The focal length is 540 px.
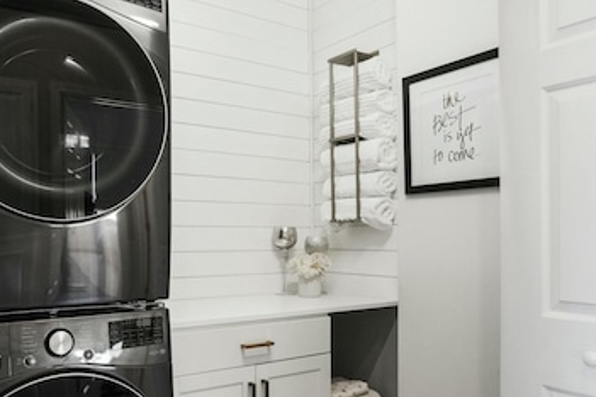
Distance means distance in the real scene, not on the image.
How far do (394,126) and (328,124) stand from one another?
41 centimetres

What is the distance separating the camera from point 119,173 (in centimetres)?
156

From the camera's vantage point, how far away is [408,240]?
7.47ft

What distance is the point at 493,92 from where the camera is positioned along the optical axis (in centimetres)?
203

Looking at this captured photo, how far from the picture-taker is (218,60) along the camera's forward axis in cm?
269

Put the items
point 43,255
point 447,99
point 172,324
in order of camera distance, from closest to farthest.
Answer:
point 43,255
point 172,324
point 447,99

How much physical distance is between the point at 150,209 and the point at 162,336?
1.27ft

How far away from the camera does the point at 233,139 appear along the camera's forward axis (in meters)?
2.71

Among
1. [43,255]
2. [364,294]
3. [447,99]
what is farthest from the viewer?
[364,294]

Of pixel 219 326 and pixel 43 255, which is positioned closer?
pixel 43 255

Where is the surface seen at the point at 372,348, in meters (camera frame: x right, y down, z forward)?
(0.37, 0.76, 2.70)

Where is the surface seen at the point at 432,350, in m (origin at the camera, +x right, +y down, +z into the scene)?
(0.52, 0.61, 2.14)

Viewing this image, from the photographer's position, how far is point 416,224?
224 cm

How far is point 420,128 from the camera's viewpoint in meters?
2.27

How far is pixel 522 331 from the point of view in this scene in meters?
1.59

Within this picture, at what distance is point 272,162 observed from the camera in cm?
284

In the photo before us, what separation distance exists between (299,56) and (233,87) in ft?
1.59

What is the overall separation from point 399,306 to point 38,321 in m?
1.47

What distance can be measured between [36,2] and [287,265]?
1752 mm

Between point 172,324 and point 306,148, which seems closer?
point 172,324

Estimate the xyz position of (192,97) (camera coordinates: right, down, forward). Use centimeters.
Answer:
(-51, -48, 258)

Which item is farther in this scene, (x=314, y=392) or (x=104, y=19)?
(x=314, y=392)

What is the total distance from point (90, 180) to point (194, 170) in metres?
1.06
